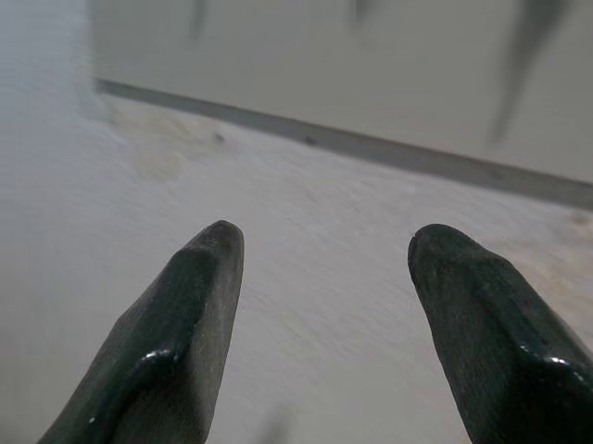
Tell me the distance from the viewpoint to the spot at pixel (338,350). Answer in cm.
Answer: 20.5 cm
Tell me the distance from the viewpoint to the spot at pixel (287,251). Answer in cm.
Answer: 19.7 cm
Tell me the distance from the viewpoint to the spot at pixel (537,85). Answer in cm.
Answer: 12.5 cm
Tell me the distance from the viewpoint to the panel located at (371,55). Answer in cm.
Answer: 14.2 cm
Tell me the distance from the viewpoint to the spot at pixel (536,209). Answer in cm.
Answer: 14.1 cm
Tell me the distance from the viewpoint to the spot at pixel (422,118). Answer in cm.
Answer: 14.4 cm
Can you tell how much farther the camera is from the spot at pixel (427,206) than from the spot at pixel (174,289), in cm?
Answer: 9.3 cm
